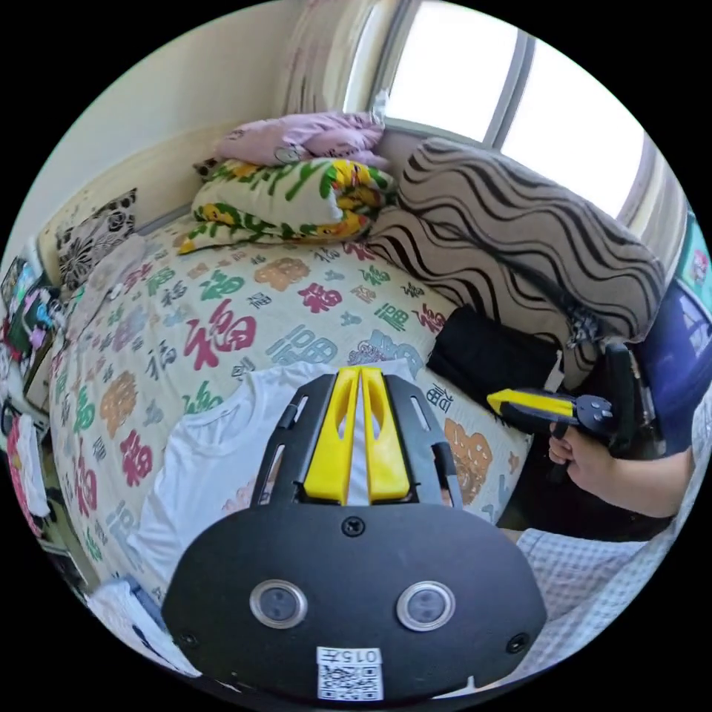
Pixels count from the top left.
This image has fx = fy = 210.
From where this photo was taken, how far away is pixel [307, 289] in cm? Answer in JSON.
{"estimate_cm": 63.9}
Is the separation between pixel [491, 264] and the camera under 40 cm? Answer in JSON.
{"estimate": false}
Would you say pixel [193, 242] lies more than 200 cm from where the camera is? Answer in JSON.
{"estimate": false}
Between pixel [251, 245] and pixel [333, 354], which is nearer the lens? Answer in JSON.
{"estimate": "pixel [333, 354]"}
